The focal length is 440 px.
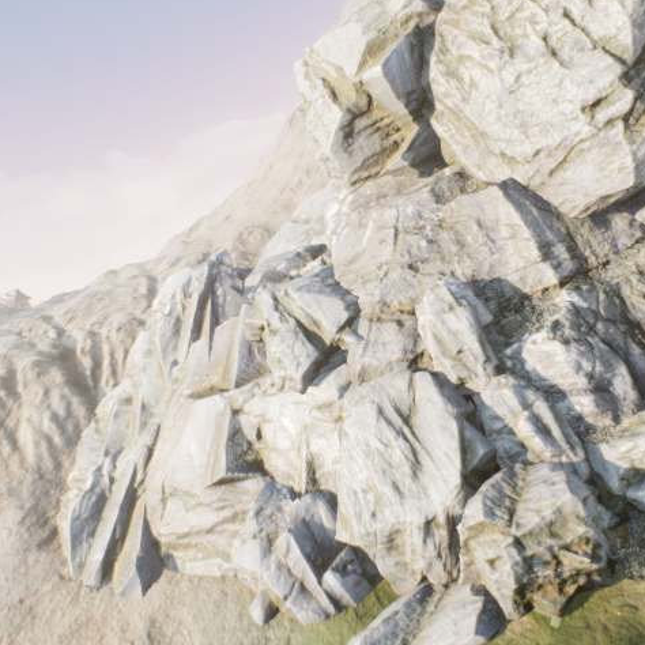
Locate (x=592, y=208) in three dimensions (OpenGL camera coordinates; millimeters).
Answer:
(10765, 4577, -17052)

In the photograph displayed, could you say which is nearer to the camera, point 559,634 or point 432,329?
point 559,634

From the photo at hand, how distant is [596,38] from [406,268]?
10.8 m

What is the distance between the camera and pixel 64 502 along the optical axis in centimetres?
2258

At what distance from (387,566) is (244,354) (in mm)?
11413

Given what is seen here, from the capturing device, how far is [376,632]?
12413mm

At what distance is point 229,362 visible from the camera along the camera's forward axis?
72.1 feet

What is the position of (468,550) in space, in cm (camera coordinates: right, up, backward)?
(405, -624, -1243)

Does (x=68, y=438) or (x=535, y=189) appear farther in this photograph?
(x=68, y=438)

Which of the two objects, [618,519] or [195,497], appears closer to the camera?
[618,519]

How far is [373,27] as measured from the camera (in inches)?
792

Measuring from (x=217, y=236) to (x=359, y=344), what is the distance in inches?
1553

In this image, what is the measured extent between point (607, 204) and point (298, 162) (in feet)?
148

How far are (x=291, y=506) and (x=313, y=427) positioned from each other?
3049mm

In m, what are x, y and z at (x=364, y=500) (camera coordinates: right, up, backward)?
(1.37, -5.76, -14.66)

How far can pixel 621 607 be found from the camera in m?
10.5

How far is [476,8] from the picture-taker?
17.7 metres

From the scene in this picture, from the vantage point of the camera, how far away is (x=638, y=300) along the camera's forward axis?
15.7 m

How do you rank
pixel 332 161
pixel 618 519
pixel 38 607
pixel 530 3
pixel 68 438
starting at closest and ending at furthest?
pixel 618 519, pixel 530 3, pixel 38 607, pixel 332 161, pixel 68 438

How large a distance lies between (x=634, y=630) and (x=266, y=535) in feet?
36.2

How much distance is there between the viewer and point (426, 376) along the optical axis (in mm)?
16375

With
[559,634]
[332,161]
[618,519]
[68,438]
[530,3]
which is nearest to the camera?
[559,634]

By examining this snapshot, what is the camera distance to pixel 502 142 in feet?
59.1
